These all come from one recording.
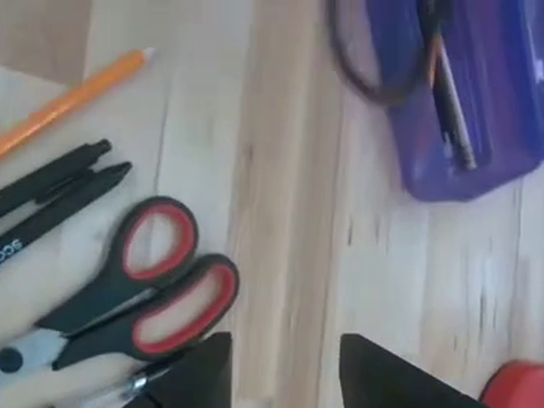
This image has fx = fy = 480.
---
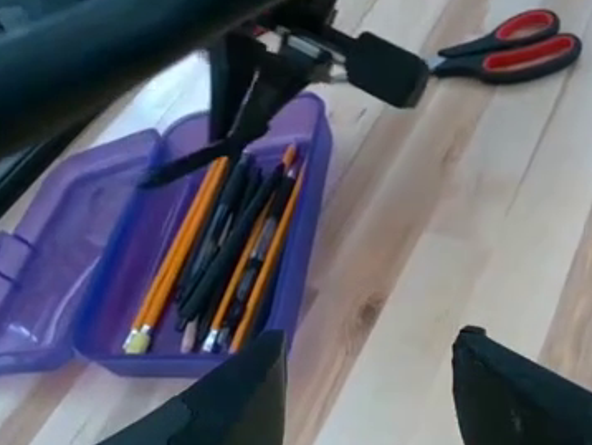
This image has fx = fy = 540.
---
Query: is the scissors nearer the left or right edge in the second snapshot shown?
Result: right
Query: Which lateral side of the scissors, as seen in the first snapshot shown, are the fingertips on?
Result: right
